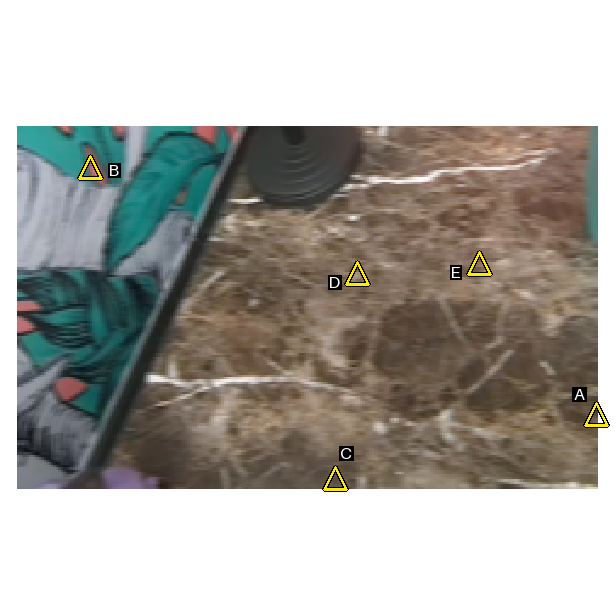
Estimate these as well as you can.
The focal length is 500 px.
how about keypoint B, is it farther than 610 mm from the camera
no
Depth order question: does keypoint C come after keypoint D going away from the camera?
no
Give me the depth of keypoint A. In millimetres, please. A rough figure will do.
305 mm from the camera.
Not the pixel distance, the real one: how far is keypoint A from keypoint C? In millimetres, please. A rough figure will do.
~164 mm
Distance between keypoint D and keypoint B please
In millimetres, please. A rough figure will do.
224 mm
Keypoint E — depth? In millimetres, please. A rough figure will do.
Somewhere near 369 mm.
